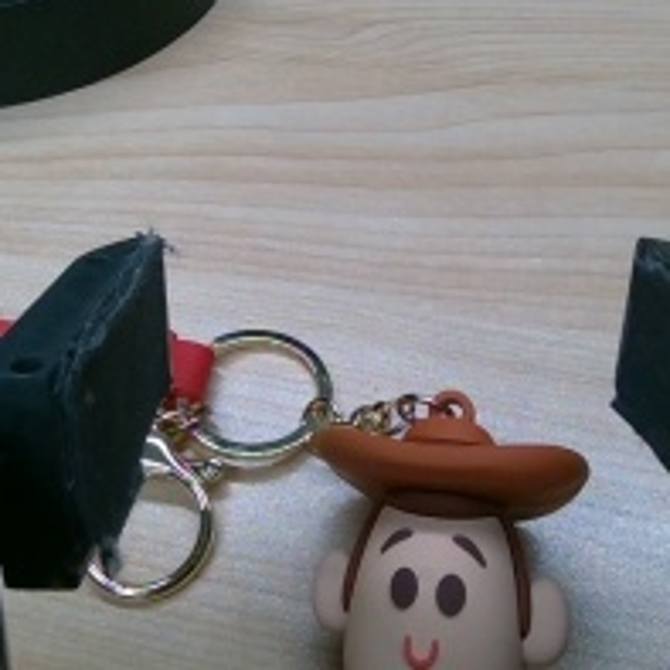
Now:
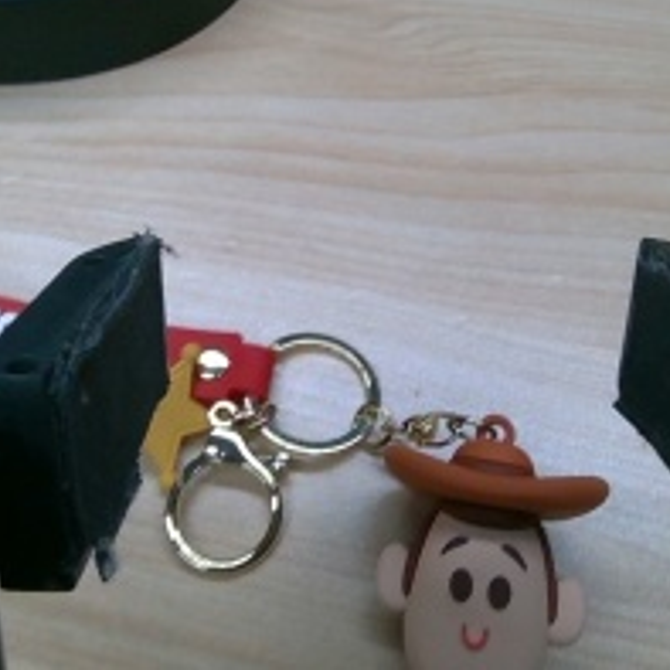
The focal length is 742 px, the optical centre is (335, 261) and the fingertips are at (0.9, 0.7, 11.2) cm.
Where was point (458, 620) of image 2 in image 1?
[401, 632]
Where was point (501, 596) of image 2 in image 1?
[453, 600]
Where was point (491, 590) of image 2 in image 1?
[440, 592]
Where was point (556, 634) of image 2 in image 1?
[529, 651]
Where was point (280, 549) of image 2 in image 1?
[210, 570]
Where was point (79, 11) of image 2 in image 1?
[25, 28]
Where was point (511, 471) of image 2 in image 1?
[467, 445]
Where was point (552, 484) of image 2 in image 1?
[512, 453]
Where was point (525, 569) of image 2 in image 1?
[483, 566]
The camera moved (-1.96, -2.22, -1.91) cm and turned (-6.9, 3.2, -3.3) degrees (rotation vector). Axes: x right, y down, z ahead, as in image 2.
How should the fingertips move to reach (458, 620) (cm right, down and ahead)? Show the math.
In image 1: (401, 632)
Lens distortion: small
Corrected for the turn = (401, 632) rotated by (6.9, -3.2, 3.3) degrees = (339, 527)
Disparity in x = 339 − 458 = -119 px
Pixels from centre = 339 − 335 = 4 px
Depth = (focal length × move right − pixels from centre × move ahead) ÷ disparity = (742 × (-1.96) − 4 × (-1.91)) ÷ (-119) = (-1454.32 − (-7.64)) ÷ (-119) = -1446.68 ÷ (-119) = 12.2 cm
Right of the camera = (x − centre x) × depth ÷ focal length = (458 − 335) × 12.2 ÷ 742 = 2.0 cm
Down from the camera = (y − centre y) × depth ÷ focal length = (620 − 261) × 12.2 ÷ 742 = 5.9 cm
From the fingertips = (right, down, depth) − fingertips = (2.0, 5.9, 12.2) − (0.9, 0.7, 11.2) = (1.1, 5.2, 1.0) cm
Between the fingers? no
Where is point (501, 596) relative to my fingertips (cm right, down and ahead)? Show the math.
In image 1: (453, 600)
Lens distortion: small
Corrected for the turn = (453, 600) rotated by (6.9, -3.2, 3.3) degrees = (390, 500)
Disparity in x = 390 − 501 = -111 px
Pixels from centre = 390 − 335 = 55 px
Depth = (focal length × move right − pixels from centre × move ahead) ÷ disparity = (742 × (-1.96) − 55 × (-1.91)) ÷ (-111) = (-1454.32 − (-105.05)) ÷ (-111) = -1349.27 ÷ (-111) = 12.2 cm
Right of the camera = (x − centre x) × depth ÷ focal length = (501 − 335) × 12.2 ÷ 742 = 2.7 cm
Down from the camera = (y − centre y) × depth ÷ focal length = (596 − 261) × 12.2 ÷ 742 = 5.5 cm
From the fingertips = (right, down, depth) − fingertips = (2.7, 5.5, 12.2) − (0.9, 0.7, 11.2) = (1.8, 4.8, 1.0) cm
Between the fingers? no
